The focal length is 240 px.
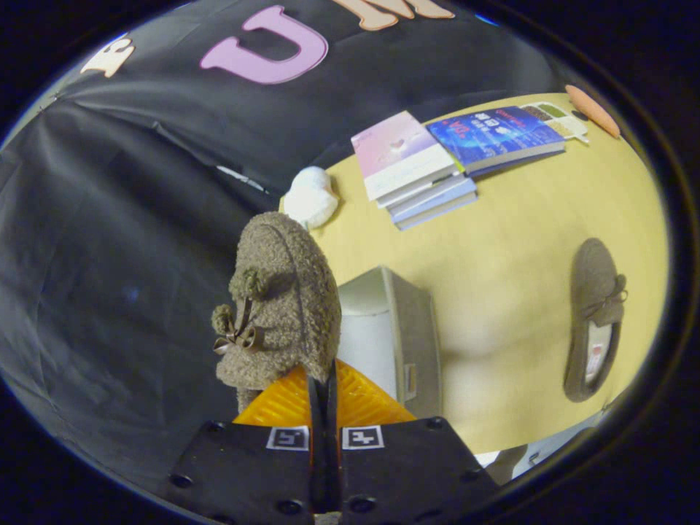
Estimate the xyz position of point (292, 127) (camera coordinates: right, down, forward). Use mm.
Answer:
(-167, -491, 623)

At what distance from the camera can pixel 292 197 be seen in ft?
1.721

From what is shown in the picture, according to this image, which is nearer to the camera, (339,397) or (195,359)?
(339,397)

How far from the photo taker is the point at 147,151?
17.88 inches

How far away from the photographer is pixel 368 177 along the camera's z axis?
410 mm

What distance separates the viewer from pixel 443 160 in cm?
33.1

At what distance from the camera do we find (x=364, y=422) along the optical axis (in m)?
0.075

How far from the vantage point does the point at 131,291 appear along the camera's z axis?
1.302ft

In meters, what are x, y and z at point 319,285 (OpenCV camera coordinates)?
(-0.017, 0.015, 0.133)

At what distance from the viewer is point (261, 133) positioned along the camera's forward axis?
62.6 cm

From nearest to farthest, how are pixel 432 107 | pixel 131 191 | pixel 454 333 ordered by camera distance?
1. pixel 454 333
2. pixel 131 191
3. pixel 432 107

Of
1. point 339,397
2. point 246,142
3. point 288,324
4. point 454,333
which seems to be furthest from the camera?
point 246,142

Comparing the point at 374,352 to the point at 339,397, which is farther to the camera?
the point at 374,352

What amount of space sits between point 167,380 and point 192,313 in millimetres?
231

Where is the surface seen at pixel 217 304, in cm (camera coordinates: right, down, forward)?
(-37.7, 13.6, 60.1)

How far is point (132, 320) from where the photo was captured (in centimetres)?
38.0

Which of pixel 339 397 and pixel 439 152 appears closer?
pixel 339 397

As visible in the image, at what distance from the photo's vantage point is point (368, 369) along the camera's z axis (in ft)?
1.151

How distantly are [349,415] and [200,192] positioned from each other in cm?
79.3

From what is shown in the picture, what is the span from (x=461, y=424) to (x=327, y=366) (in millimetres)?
318

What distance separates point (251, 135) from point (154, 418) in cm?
100.2

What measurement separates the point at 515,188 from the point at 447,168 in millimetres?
143

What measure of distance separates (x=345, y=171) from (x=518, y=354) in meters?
0.613
